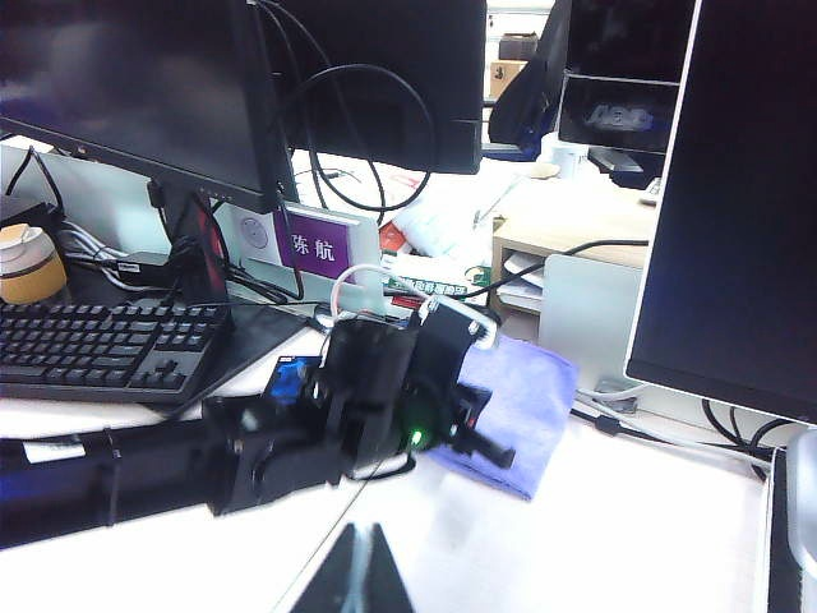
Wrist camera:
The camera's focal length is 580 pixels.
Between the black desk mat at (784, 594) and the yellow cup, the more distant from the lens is the yellow cup.
